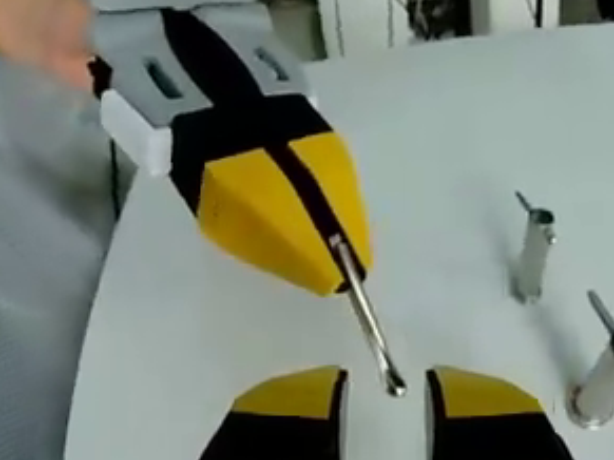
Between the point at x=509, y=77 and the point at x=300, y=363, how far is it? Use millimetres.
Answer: 359
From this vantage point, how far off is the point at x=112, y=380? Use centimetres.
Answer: 25.0
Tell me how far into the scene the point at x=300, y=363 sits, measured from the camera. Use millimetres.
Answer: 239
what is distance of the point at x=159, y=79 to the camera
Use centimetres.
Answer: 14.0
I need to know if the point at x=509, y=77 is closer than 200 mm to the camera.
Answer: Nope.
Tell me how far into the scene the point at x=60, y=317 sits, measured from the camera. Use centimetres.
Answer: 29.6
